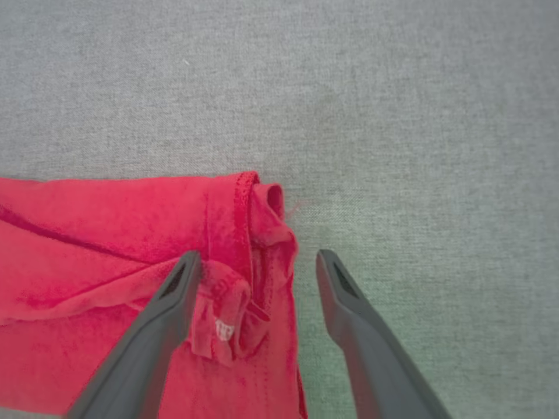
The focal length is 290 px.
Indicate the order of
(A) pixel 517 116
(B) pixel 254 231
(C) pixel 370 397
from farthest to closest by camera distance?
(A) pixel 517 116 → (B) pixel 254 231 → (C) pixel 370 397

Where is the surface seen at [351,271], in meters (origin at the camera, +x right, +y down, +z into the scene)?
(0.032, 0.028, 0.135)

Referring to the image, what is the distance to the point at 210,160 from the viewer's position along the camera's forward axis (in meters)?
0.146

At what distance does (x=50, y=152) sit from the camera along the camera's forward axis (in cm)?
15.1

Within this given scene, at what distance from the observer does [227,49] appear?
0.523ft

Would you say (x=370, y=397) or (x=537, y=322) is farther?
(x=537, y=322)

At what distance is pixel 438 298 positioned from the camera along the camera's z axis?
13.1 cm

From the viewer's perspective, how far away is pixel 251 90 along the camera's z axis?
153 millimetres

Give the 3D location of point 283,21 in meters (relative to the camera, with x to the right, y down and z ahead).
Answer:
(0.002, -0.107, 0.162)

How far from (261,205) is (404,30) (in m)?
0.130

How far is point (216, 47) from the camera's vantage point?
0.524 feet

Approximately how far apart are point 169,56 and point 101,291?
0.434 feet

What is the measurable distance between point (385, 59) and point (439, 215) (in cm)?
8.5

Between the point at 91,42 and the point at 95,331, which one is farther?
the point at 91,42

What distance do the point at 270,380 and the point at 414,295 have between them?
7.2 centimetres

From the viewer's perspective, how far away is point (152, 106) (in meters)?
0.153

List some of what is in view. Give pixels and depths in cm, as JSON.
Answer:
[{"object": "small white label", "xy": [224, 330], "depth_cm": 10.9}]

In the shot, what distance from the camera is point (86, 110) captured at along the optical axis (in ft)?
0.506
